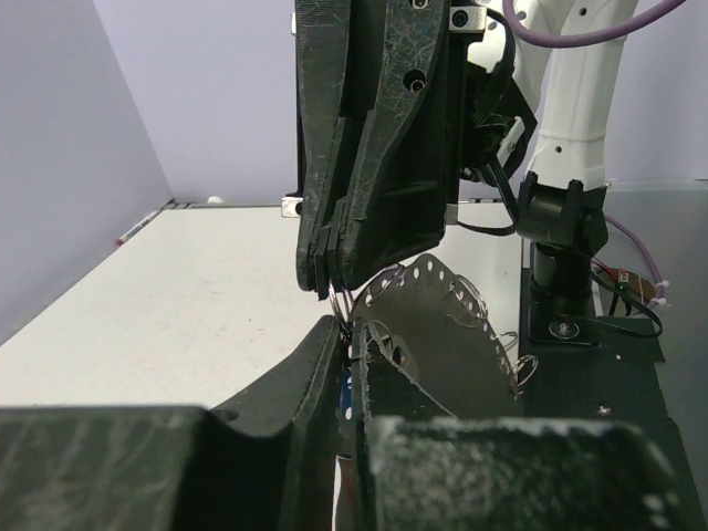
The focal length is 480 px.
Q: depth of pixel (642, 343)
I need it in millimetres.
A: 479
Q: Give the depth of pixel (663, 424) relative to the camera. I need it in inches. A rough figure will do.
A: 16
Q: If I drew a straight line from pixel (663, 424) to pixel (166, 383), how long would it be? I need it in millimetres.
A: 513
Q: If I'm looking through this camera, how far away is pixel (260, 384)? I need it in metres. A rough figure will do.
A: 0.09
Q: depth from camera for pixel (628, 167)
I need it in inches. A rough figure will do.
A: 29
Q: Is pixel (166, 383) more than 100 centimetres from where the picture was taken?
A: no
